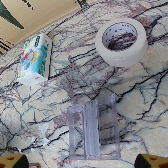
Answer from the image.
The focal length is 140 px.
### Given the wrist camera frame, should the end effector be moved up or down to point directly at the tape roll near x=121, y=41?
up

### How far would the fingers have to move in a straight line to touch the tissue pack near x=33, y=61? In cm, please.
about 32.1 cm

### teleop check: sideways distance from claw to the tape roll near x=121, y=41? In cm, please.
9.1 cm right

